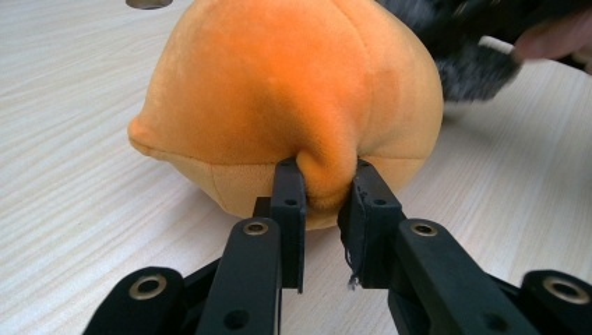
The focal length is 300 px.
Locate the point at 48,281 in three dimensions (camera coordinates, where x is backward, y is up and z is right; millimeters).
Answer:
(-139, -53, -115)

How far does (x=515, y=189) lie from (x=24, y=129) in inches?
13.02

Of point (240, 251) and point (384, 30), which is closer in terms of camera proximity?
point (240, 251)

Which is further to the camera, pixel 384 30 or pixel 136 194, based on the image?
pixel 136 194

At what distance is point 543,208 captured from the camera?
19.5 centimetres

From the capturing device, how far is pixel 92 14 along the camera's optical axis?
308 millimetres

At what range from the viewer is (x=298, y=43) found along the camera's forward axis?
90 mm

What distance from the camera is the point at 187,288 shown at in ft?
0.202

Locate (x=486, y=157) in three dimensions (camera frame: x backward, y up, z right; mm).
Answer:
(-223, 8, 141)

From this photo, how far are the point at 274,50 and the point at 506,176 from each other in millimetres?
200

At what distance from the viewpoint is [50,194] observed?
169mm

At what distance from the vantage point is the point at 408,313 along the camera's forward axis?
0.224 feet

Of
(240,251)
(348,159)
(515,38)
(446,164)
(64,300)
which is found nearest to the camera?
(240,251)

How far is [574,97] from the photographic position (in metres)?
0.289

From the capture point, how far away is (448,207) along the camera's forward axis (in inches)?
7.44

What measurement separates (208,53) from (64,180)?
0.466 ft
